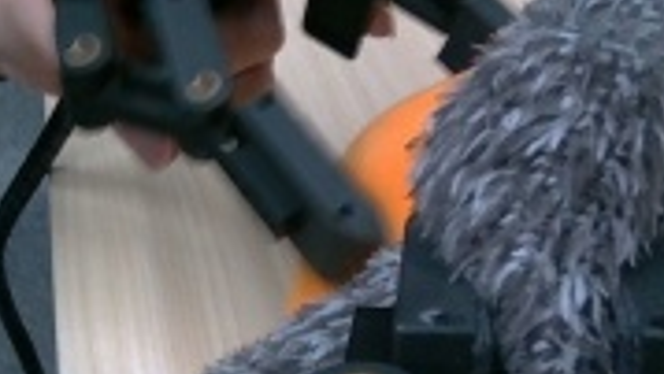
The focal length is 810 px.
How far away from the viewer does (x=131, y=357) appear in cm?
28.5

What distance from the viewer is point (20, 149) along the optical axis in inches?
60.57

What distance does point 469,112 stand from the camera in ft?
0.290

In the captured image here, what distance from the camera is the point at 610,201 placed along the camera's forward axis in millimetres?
79

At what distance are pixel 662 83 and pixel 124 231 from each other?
275 millimetres

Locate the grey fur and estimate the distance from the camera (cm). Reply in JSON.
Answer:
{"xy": [573, 131], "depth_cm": 8.0}

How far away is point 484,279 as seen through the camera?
0.080 metres

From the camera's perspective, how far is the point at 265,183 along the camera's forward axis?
0.499 ft

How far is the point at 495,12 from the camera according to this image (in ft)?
0.599

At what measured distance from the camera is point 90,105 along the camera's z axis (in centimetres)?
15.9

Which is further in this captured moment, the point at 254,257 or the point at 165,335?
the point at 254,257

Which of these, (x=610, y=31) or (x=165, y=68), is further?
(x=165, y=68)

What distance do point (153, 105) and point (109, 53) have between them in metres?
0.012

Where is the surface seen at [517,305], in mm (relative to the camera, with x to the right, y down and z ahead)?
(18, 12, 77)

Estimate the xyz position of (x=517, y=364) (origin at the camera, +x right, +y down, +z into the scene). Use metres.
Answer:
(0.018, 0.017, 0.075)

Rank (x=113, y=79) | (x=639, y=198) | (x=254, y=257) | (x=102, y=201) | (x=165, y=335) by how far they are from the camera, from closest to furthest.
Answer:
(x=639, y=198) → (x=113, y=79) → (x=165, y=335) → (x=254, y=257) → (x=102, y=201)

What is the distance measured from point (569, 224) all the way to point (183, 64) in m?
0.102

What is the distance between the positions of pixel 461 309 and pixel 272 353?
0.097 ft
